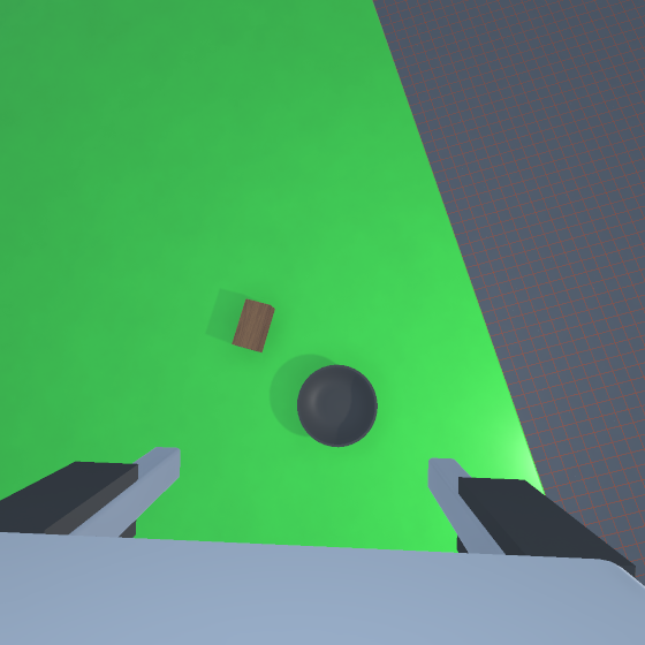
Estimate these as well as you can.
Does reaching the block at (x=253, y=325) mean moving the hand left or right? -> left
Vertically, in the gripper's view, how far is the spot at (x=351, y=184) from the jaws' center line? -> up by 26.2 centimeters
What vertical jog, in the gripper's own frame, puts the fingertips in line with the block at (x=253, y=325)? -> up by 6.4 centimeters
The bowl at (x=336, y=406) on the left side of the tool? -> no
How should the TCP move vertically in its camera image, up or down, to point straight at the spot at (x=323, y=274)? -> up
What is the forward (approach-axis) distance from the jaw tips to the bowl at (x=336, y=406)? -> 31.2 centimeters
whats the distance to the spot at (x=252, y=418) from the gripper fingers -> 33.7 centimeters
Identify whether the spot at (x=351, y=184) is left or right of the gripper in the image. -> right
